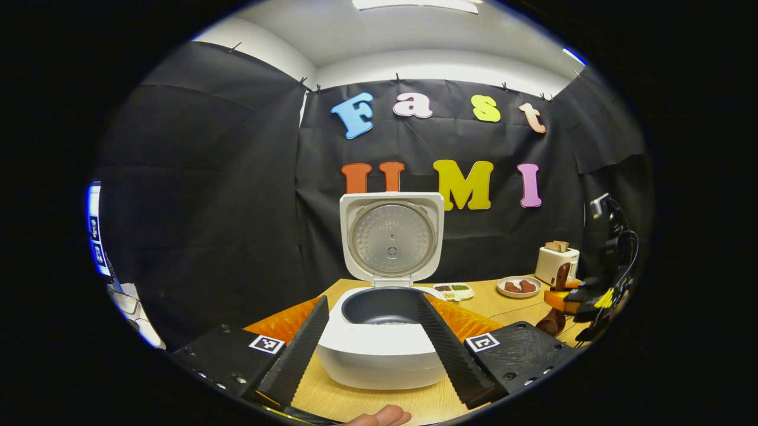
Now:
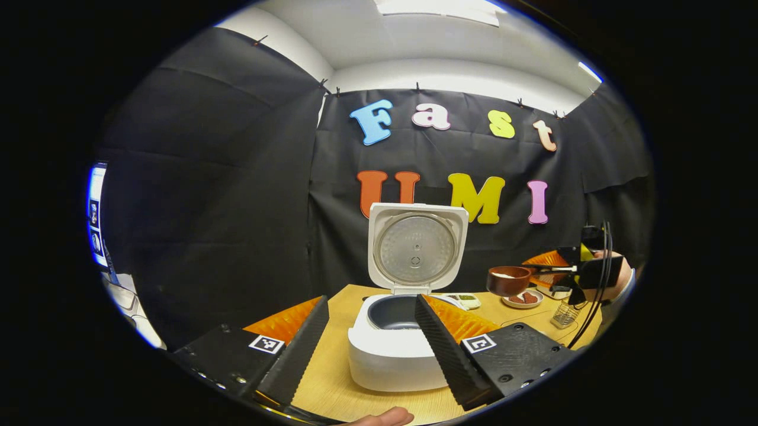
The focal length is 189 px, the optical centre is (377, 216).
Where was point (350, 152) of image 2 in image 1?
[333, 147]
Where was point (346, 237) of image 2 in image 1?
[335, 232]
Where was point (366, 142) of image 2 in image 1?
[348, 136]
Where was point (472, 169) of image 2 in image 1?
[458, 155]
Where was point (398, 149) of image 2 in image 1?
[381, 140]
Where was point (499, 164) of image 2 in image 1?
[486, 148]
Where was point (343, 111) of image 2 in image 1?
[324, 107]
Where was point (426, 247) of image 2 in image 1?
[401, 236]
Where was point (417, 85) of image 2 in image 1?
[396, 76]
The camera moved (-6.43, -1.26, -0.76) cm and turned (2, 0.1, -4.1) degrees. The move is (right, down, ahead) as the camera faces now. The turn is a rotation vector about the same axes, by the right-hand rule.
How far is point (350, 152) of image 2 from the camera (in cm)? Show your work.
Match in image 1: (333, 147)
Lens distortion: too large to triangulate
Depth by eye ≈ 98.7 cm
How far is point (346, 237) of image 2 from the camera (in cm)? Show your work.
Match in image 1: (335, 232)
Lens distortion: small
Corrected for the turn = (335, 232) rotated by (-2, -0.1, 4.1) degrees = (333, 236)
Shift in x = 333 - 346 = -13 px
Pixels from centre = 333 - 377 = -44 px
Depth = (focal length * move right - pixels from centre * move ahead) / shift = (189 * (-6.43) - (-44) * (-0.76)) / (-13) = (-1215.27 - 33.44) / (-13) = -1248.71 / (-13) = 96.1 cm
